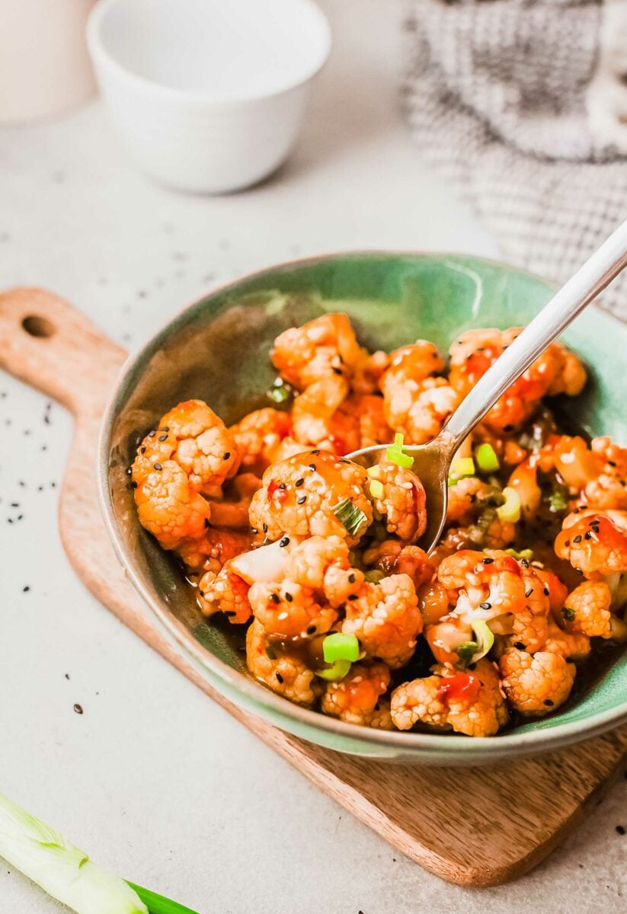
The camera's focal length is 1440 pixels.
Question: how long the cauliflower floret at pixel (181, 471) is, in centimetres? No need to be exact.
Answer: 5 cm

